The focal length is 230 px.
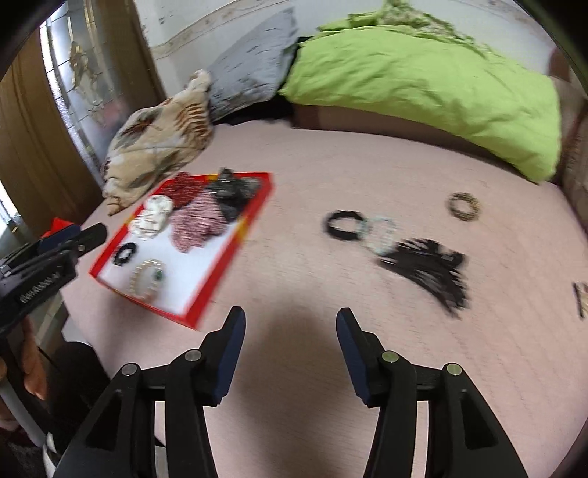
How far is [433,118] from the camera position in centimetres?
34.2

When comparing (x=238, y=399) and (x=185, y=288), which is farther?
(x=185, y=288)

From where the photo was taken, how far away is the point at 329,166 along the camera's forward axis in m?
0.393

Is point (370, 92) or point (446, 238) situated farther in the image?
point (370, 92)

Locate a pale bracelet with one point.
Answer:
(382, 230)

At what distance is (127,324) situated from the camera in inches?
9.18

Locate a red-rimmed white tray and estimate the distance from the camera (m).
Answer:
(254, 217), 0.316 m

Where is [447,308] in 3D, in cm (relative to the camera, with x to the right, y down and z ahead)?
(16.1, 5.6, 18.6)

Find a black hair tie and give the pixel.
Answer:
(125,254)

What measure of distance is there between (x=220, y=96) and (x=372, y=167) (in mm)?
549

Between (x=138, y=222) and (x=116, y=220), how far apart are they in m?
0.201

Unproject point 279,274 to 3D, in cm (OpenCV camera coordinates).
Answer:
(-1.3, 2.3, 25.4)

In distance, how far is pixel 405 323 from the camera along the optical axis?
19.0 centimetres

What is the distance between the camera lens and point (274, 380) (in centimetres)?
17.6

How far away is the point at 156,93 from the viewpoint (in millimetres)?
853

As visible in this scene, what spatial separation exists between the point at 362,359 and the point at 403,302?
0.511 ft

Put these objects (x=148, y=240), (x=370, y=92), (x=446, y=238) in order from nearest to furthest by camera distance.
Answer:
(x=446, y=238) < (x=148, y=240) < (x=370, y=92)

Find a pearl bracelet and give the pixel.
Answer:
[147, 278]

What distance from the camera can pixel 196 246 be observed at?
294mm

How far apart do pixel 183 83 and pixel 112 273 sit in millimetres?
1211

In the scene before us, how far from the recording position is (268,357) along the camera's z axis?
0.191 meters

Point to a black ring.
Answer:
(346,225)

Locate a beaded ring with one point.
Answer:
(463, 207)
